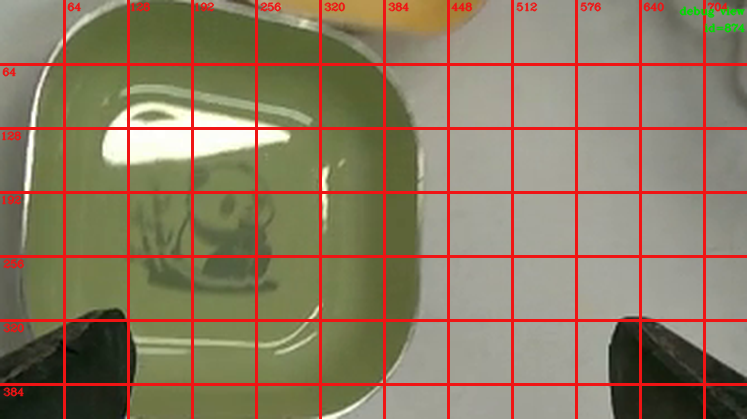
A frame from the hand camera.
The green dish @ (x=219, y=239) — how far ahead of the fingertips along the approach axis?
around 4.9 in
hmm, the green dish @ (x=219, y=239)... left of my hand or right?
left
